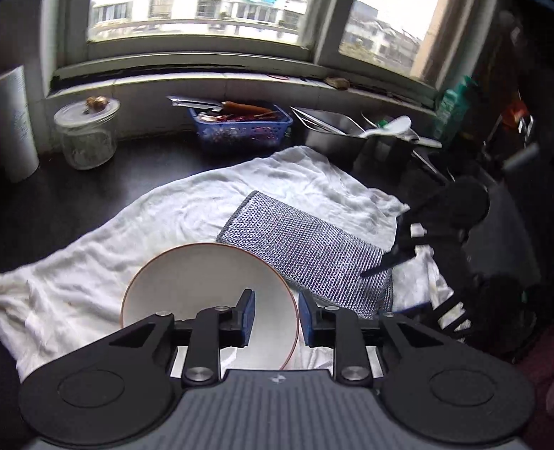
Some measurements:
1. Now determine: the white towel at (101, 251) or the metal tray at (335, 130), which is farther from the camera? Use a full sentence.
Checking the white towel at (101, 251) against the metal tray at (335, 130), the farther from the camera turns out to be the metal tray.
2. which of the white bowl at (194, 279) and the spot at (327, 248) does the camera see from farther away
Use a full sentence.
Ranking the white bowl at (194, 279) and the spot at (327, 248) by depth, the farther comes out as the spot at (327, 248).
3. Tell me how far into the scene the spot at (457, 293) sits, measured from the camera. I need it in inches. Use a full sentence.
The photo places the spot at (457, 293) at a depth of 6.9 inches.
